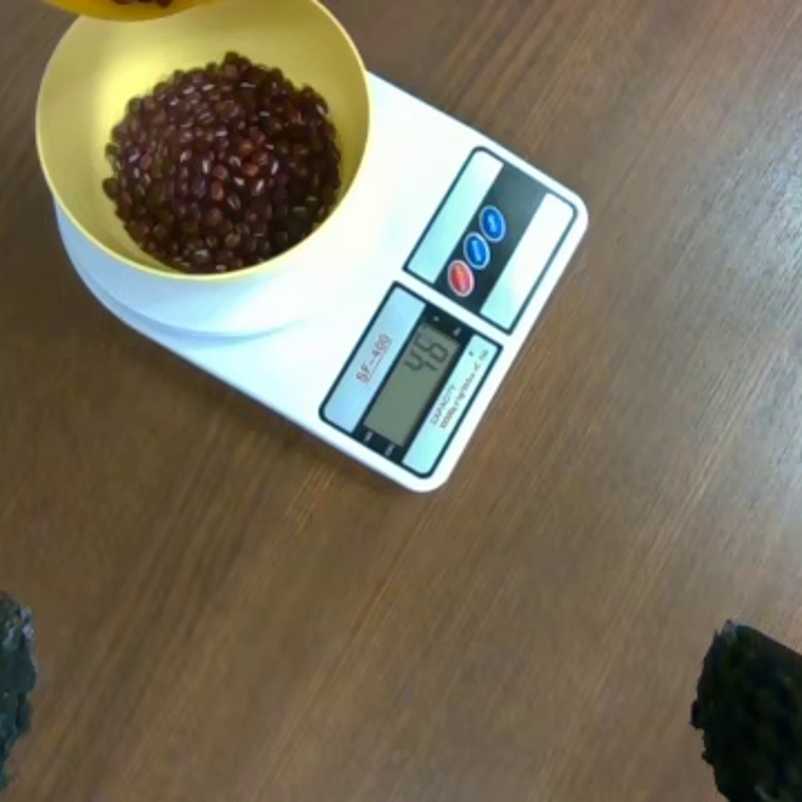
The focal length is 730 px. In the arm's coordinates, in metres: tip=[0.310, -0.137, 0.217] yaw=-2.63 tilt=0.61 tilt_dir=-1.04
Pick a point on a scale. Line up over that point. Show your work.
Scale: pixel (368, 341)
Spot straight below the gripper: (381, 555)
Gap right in the image ≈ -0.006 m
Gap up in the image ≈ 0.091 m
Image right, in the arm's axes = (cos(yaw), sin(yaw)) = (cos(-2.63), sin(-2.63)) = (-0.872, -0.490)
Image up, in the arm's axes = (-sin(yaw), cos(yaw)) = (0.490, -0.872)
Move = gap right × image right + gap up × image up = -0.006 × (-0.872, -0.490) + 0.091 × (0.490, -0.872) = (0.050, -0.076) m
Goal = tip + move = (0.310, -0.137) + (0.050, -0.076) = (0.360, -0.213) m
Length of the move = √(0.050² + (-0.076)²) = 0.091 m
Lined up to begin with (within 0.02 m)? 0.091 ≥ 0.02, so no
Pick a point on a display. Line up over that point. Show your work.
Display: pixel (393, 415)
Spot straight below the gripper: (381, 555)
Gap right in the image ≈ 0.004 m
Gap up in the image ≈ 0.060 m
Image right, in the arm's axes = (cos(yaw), sin(yaw)) = (cos(-2.63), sin(-2.63)) = (-0.872, -0.490)
Image up, in the arm's axes = (-sin(yaw), cos(yaw)) = (0.490, -0.872)
Move = gap right × image right + gap up × image up = 0.004 × (-0.872, -0.490) + 0.060 × (0.490, -0.872) = (0.026, -0.054) m
Goal = tip + move = (0.310, -0.137) + (0.026, -0.054) = (0.336, -0.191) m
Length of the move = √(0.026² + (-0.054)²) = 0.060 m
Lined up to begin with (within 0.02 m)? 0.060 ≥ 0.02, so no
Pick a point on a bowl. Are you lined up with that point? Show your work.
Bowl: pixel (116, 56)
Spot straight below the gripper: (381, 555)
Gap right in the image ≈ -0.104 m
Gap up in the image ≈ 0.193 m
Image right, in the arm's axes = (cos(yaw), sin(yaw)) = (cos(-2.63), sin(-2.63)) = (-0.872, -0.490)
Image up, in the arm's axes = (-sin(yaw), cos(yaw)) = (0.490, -0.872)
Move = gap right × image right + gap up × image up = -0.104 × (-0.872, -0.490) + 0.193 × (0.490, -0.872) = (0.185, -0.117) m
Goal = tip + move = (0.310, -0.137) + (0.185, -0.117) = (0.495, -0.254) m
Length of the move = √(0.185² + (-0.117)²) = 0.219 m
Lined up (within 0.02 m)? 0.219 ≥ 0.02, so no
